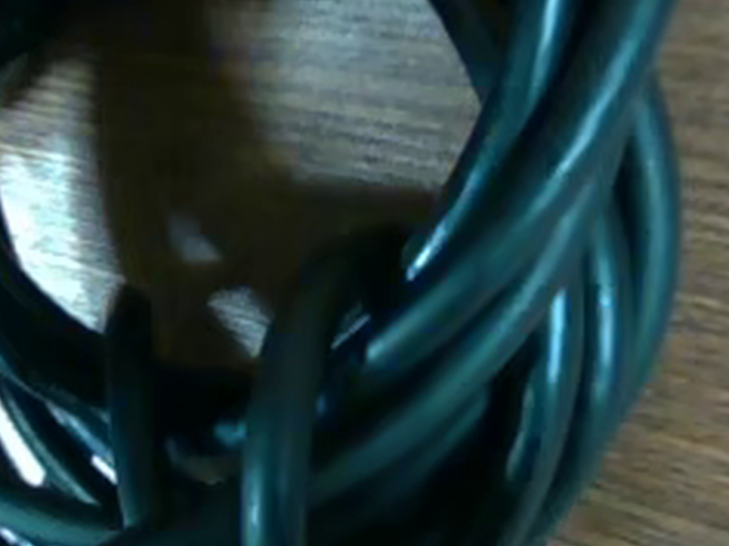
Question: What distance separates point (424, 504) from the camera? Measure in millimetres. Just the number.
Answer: 102

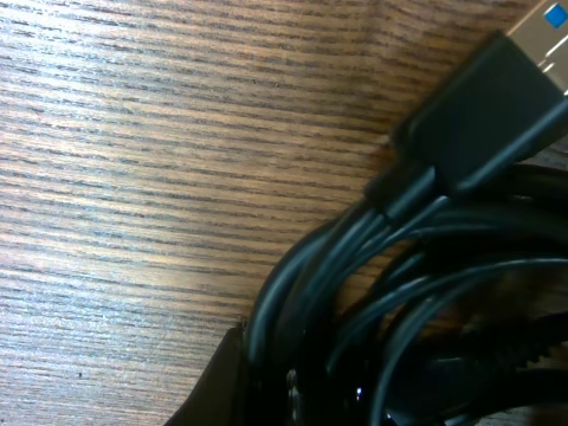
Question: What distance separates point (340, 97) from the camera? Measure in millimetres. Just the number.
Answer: 79

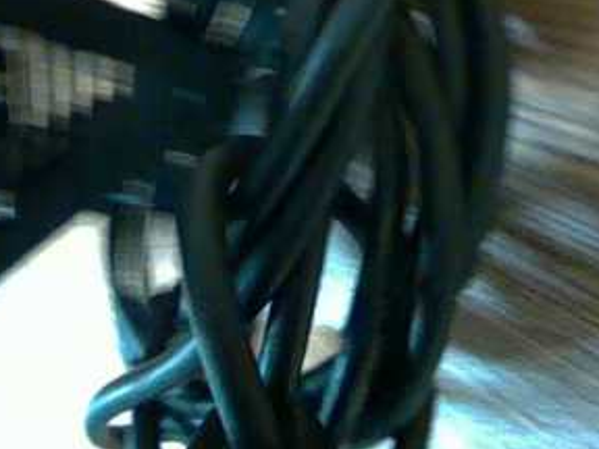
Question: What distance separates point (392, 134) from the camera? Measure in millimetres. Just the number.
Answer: 102

